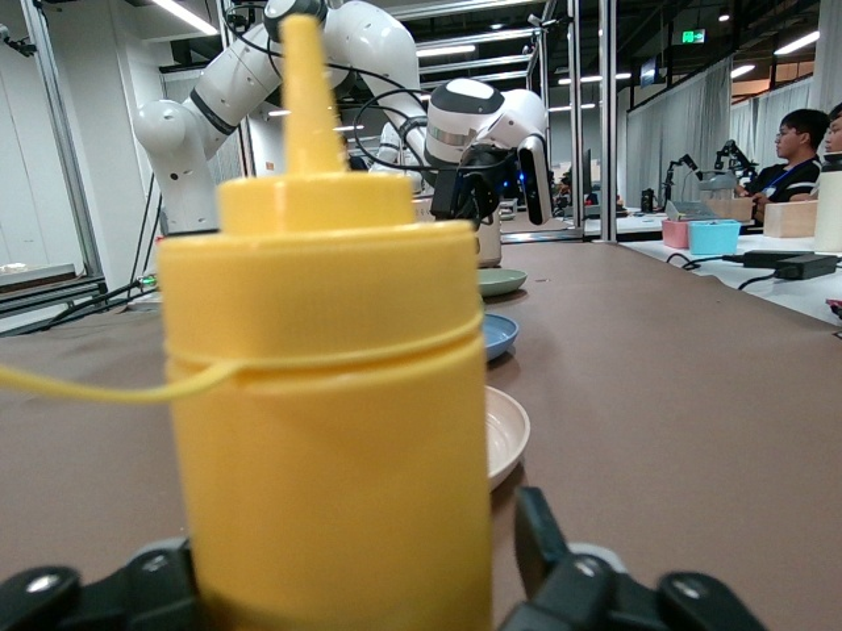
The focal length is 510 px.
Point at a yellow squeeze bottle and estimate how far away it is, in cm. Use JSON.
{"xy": [334, 473], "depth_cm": 7.8}
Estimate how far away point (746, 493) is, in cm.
27.5
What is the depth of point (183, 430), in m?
0.086
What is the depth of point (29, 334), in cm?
86.6
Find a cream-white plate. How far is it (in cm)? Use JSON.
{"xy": [507, 420], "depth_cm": 36.0}
